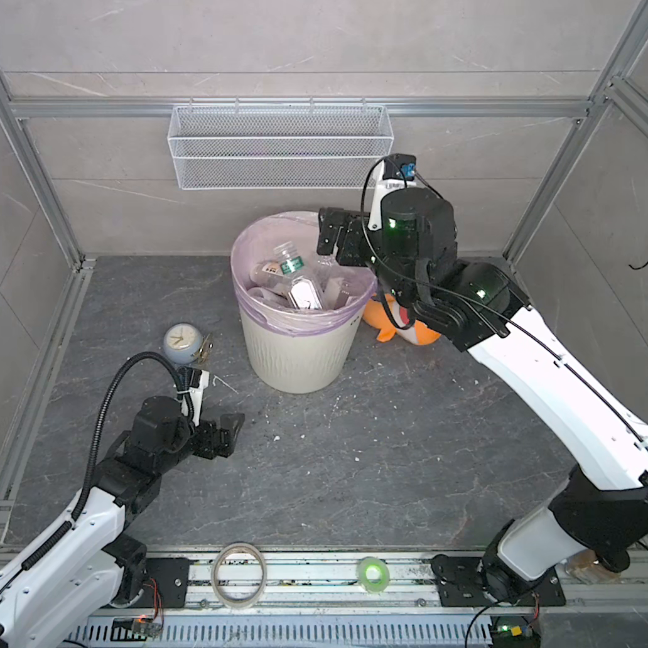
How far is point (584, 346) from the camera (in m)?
0.974
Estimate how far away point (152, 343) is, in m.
1.049
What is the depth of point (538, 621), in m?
0.722
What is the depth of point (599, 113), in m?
0.926
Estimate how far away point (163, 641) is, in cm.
70.7
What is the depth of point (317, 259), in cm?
90.4
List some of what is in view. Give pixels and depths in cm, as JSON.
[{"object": "clear tape roll", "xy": [231, 546], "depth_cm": 77.3}, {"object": "white wire mesh basket", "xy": [220, 153], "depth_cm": 95.2}, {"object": "cream ribbed trash bin", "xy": [319, 359], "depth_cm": 85.2}, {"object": "aluminium base rail", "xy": [178, 600], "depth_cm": 73.4}, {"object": "green tape roll", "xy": [373, 574], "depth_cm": 76.8}]
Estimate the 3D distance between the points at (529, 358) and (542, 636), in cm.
57.5
